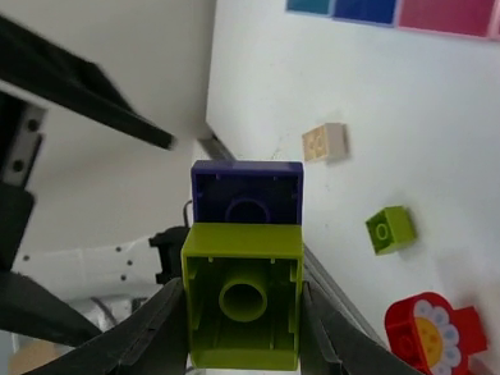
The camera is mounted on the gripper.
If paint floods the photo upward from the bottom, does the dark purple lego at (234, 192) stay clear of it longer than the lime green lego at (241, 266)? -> yes
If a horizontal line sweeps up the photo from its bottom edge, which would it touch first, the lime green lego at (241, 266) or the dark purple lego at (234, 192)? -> the lime green lego
